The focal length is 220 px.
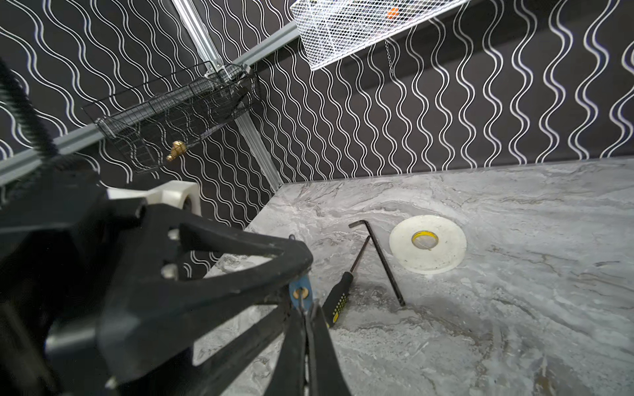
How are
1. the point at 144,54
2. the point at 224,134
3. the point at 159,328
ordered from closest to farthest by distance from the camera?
the point at 159,328, the point at 144,54, the point at 224,134

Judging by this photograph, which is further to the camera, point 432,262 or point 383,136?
point 383,136

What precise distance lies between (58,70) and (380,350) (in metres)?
0.731

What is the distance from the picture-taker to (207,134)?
612mm

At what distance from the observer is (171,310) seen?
63mm

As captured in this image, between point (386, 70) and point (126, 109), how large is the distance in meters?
0.585

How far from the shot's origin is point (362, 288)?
374 mm

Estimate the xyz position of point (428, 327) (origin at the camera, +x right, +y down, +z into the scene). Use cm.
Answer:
(16.2, 16.6, 29.2)

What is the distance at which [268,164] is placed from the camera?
0.845 metres

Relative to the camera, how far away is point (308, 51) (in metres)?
0.427

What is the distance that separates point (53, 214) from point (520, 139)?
64.6 cm

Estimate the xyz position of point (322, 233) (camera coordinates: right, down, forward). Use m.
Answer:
(0.039, 0.091, 0.525)

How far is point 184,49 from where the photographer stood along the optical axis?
629 mm

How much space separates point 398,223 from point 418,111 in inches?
10.24

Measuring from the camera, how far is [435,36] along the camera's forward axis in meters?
0.428

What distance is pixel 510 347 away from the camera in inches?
9.69

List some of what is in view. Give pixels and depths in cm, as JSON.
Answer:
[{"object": "small key", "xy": [302, 299], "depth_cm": 11.4}, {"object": "black hex key", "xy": [380, 261], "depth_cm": 39.9}, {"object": "screwdriver", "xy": [341, 294], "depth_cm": 35.4}, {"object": "white tape roll", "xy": [427, 243], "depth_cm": 38.3}]

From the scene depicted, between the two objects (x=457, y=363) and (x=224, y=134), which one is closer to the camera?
(x=457, y=363)
